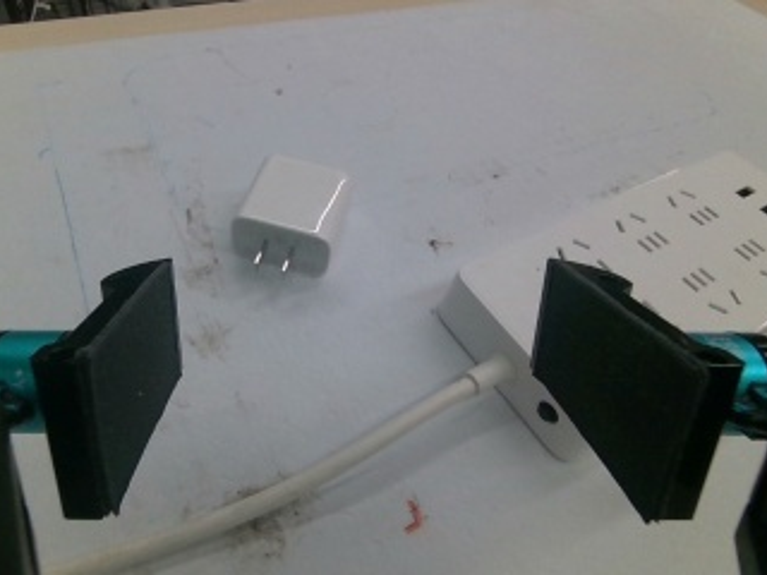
[INFO] the white charger_width: 0.043 m
[INFO] the white charger z distance from camera: 0.232 m
